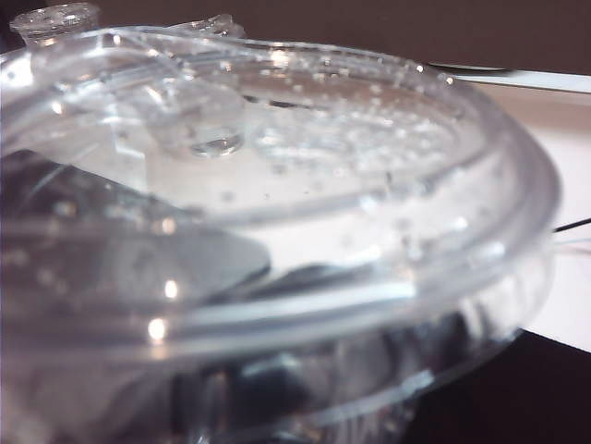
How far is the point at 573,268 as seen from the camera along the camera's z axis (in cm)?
24.6

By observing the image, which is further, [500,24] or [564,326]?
[500,24]

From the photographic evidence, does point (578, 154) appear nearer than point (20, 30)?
Yes

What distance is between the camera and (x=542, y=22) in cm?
41.8

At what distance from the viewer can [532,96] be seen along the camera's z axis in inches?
17.62

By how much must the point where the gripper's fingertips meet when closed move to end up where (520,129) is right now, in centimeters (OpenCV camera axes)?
(21.2, -12.1, 29.4)

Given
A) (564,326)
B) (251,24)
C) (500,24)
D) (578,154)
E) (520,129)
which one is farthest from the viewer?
(251,24)

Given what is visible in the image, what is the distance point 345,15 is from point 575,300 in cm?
44.0

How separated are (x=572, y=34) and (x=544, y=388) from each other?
374 mm

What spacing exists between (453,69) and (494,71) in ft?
0.166

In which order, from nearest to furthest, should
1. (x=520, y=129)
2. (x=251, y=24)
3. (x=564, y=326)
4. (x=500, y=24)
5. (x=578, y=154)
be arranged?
(x=564, y=326), (x=578, y=154), (x=520, y=129), (x=500, y=24), (x=251, y=24)

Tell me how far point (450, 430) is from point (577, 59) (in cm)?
40.6

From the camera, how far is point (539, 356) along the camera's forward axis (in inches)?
7.81

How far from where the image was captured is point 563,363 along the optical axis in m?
0.194

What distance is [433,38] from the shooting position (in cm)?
48.7

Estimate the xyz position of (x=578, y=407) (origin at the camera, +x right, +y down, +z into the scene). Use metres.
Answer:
(0.117, 0.079, 0.177)

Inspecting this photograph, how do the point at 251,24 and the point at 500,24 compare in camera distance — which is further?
the point at 251,24

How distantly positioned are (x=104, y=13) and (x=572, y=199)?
2.825ft

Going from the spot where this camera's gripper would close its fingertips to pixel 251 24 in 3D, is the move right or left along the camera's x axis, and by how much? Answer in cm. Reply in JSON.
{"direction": "left", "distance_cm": 6.4}

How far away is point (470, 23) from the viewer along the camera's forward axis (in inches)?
17.97

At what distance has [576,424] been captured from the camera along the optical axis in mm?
171

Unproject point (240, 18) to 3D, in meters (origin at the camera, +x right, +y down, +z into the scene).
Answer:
(-0.090, -0.304, 0.633)

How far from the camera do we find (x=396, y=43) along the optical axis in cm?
51.5

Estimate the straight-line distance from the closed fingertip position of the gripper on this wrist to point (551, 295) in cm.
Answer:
20.1

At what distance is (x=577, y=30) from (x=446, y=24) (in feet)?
0.423

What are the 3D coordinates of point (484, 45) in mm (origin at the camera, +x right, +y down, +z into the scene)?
(200, -190, 460)
